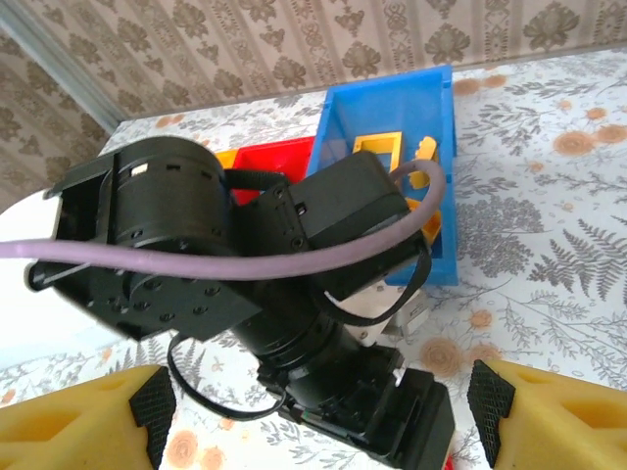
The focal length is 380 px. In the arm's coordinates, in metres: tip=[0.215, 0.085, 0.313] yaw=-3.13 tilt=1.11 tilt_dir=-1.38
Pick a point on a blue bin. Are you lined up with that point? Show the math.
Blue bin: pixel (409, 103)
Spot straight below the gripper: (418, 458)
Offset right in the picture ≈ 0.048 m (measured parallel to the ground, though from here the point appears left of the landing spot)
Offset up in the picture ≈ 0.388 m
Picture right, in the arm's axes = (cos(yaw), sin(yaw)) = (cos(-3.13), sin(-3.13)) = (-1.000, -0.012)
Picture up, in the arm's axes = (-sin(yaw), cos(yaw)) = (0.012, -1.000)
Move = offset right × picture right + offset up × picture up = 0.048 × (-1.000, -0.012) + 0.388 × (0.012, -1.000) = (-0.043, -0.389) m
Goal = tip + move = (0.215, 0.085) + (-0.043, -0.389) = (0.172, -0.304) m
Distance to move = √((-0.043)² + (-0.389)²) = 0.391 m
Lined up (within 0.02 m)? 0.391 ≥ 0.02, so no
